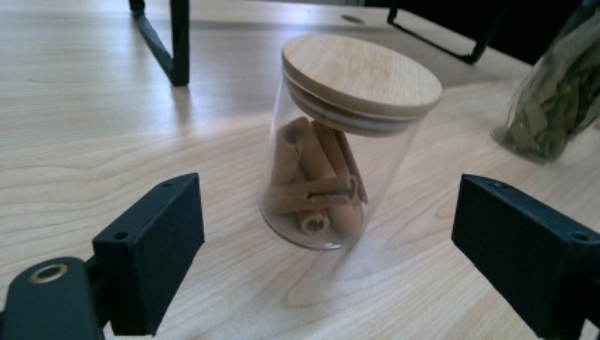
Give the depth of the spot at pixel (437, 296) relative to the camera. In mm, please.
167 mm
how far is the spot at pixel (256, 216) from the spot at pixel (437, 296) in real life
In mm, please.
112 mm
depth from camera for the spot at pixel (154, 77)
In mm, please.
301 mm
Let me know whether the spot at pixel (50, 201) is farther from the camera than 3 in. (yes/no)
yes
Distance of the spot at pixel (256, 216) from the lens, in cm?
18.8 cm
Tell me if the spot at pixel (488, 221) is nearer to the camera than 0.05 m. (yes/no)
no
